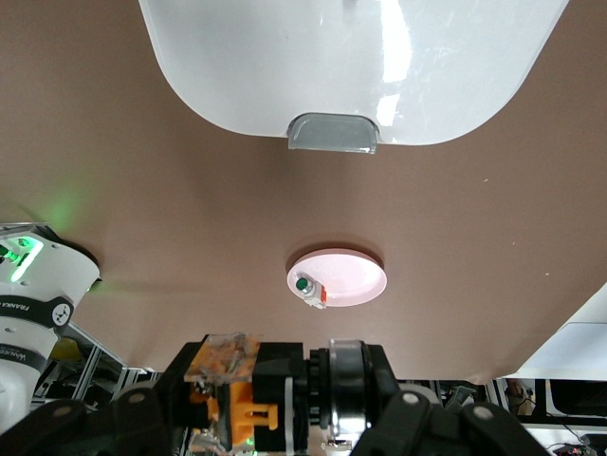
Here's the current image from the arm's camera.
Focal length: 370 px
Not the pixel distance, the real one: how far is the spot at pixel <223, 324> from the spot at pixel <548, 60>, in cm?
79.5
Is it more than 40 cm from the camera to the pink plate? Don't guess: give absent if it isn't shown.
Yes.
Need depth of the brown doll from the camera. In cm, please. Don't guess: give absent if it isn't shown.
absent
